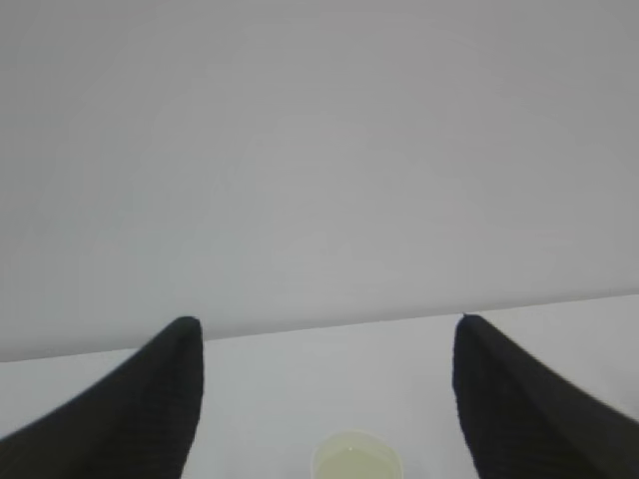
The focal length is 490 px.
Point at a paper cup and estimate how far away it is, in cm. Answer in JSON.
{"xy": [357, 456], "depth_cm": 35.9}
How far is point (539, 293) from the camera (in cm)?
72.5
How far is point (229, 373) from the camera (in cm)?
55.4
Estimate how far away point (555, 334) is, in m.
0.643
